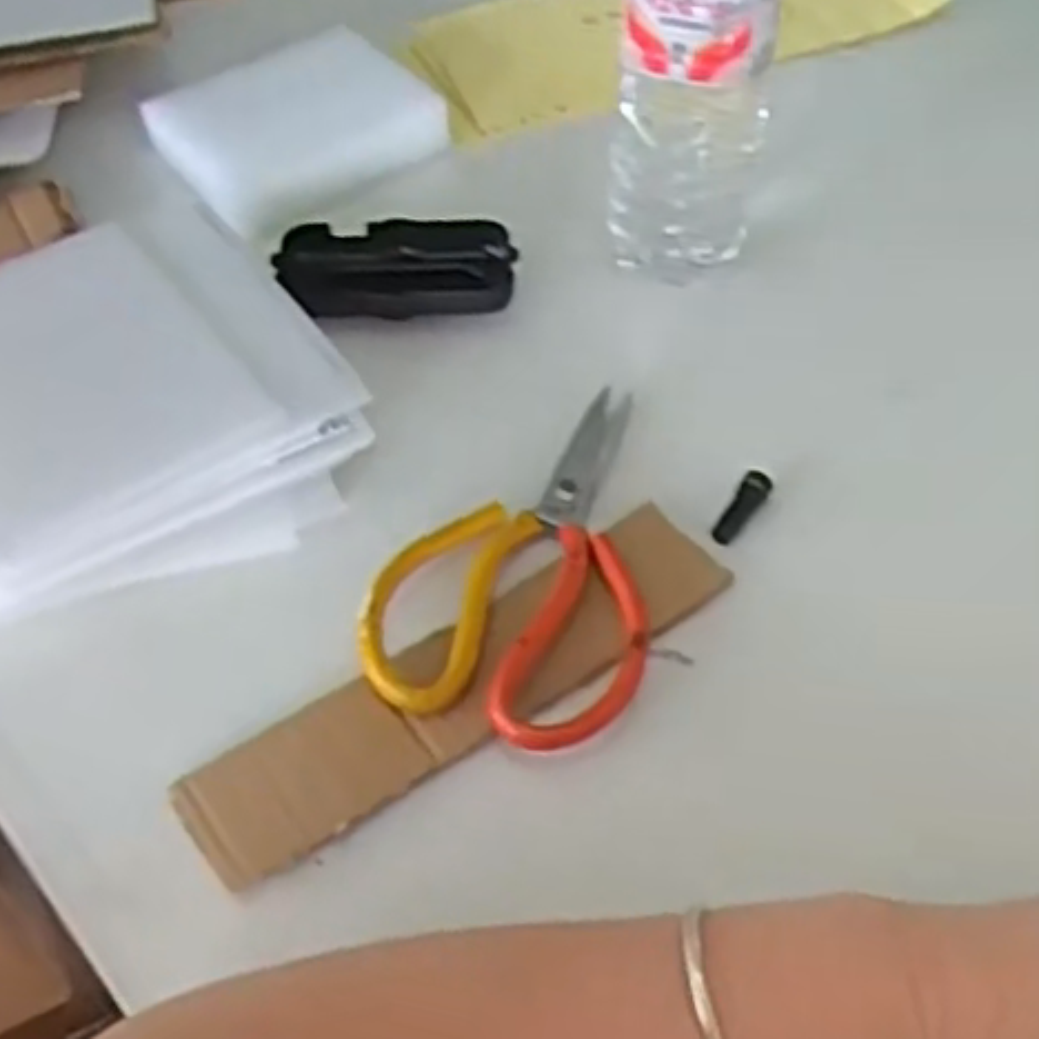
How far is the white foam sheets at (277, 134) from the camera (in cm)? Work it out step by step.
Edge pixels: (184, 182), (416, 75)
Real span: about 13.4 cm
Apparent span = sqrt((416 - 184)^2 + (182 - 75)^2) = 255 px
Focal length: about 1360 px
Depth = focal length * real span / apparent span = 1360 * 13.4 / 255 = 71.5 cm
